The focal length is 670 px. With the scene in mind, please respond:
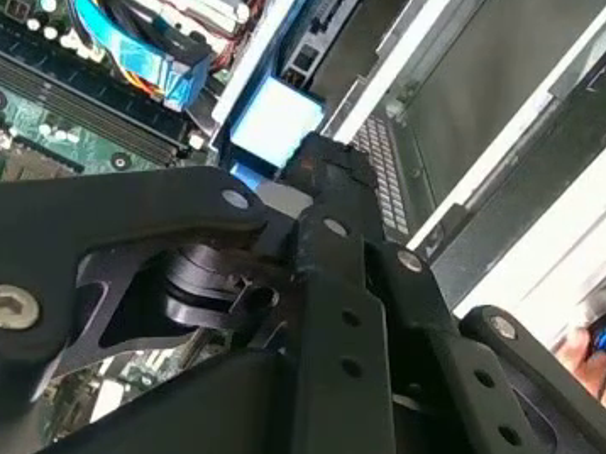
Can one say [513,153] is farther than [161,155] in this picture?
No

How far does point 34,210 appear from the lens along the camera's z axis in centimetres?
8.5

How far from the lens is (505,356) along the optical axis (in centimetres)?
11.4

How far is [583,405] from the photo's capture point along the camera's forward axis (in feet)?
0.353

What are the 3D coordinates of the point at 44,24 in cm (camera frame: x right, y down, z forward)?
(-13.1, -10.2, 33.4)

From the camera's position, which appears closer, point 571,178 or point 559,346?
point 571,178

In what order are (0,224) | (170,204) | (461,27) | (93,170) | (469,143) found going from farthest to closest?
1. (93,170)
2. (461,27)
3. (469,143)
4. (170,204)
5. (0,224)

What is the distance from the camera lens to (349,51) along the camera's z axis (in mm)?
209

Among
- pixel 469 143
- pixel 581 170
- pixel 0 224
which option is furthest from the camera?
pixel 469 143

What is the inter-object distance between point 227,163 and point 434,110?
0.142 metres

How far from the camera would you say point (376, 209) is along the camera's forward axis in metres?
0.141

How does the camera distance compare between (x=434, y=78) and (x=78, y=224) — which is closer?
(x=78, y=224)

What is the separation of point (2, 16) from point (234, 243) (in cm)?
28.9

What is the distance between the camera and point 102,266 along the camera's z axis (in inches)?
3.54

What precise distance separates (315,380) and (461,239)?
0.154 metres

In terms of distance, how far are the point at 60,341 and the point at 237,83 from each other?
0.162 m

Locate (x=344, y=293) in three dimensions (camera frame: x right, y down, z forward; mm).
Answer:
(6, 10, 96)

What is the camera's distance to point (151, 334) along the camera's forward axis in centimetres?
10.6

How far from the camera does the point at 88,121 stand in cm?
36.2

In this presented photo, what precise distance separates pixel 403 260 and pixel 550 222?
327 mm

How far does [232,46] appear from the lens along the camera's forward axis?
291 millimetres

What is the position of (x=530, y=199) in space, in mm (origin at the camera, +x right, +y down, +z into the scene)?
(71, -9, 212)

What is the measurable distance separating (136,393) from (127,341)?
15.78 inches
